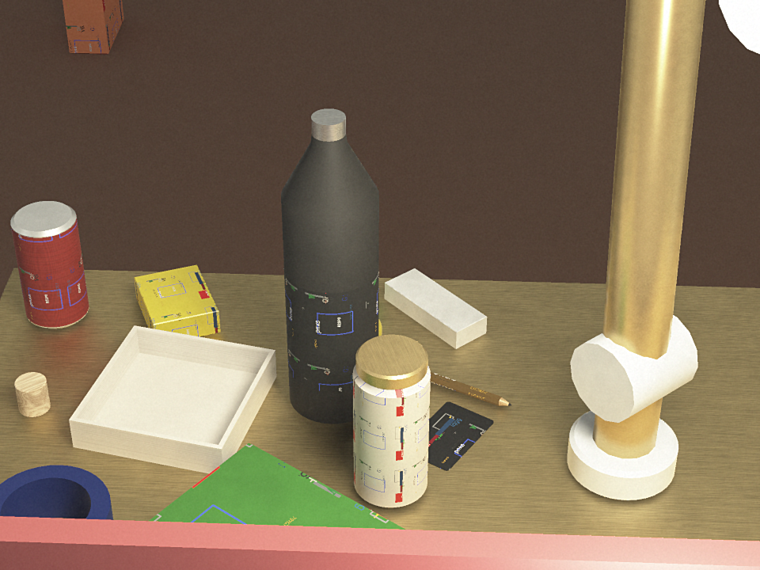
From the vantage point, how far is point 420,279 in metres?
1.544

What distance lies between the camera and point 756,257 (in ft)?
10.768

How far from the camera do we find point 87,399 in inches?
53.55

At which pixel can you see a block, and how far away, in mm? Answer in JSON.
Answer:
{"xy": [435, 308], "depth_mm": 1500}

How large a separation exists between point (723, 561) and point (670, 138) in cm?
40.4

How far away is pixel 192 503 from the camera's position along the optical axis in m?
1.264

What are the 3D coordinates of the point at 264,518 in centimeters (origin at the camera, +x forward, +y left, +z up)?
(124.8, 10.1, -20.4)

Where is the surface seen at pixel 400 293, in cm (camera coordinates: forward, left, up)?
(152.2, -2.2, -0.9)

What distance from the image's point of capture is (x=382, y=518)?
1.248 m

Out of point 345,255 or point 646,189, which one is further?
point 345,255

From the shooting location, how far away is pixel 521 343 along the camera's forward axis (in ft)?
4.885

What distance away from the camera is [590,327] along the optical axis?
1.512 metres

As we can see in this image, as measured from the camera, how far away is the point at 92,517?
3.975 feet

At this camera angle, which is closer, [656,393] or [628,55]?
[628,55]

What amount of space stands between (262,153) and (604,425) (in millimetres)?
2475

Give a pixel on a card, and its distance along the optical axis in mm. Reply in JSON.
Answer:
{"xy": [454, 434], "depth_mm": 1371}

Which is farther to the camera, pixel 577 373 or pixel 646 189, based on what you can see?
pixel 577 373

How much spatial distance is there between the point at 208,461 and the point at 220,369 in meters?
0.151

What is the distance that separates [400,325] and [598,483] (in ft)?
1.028
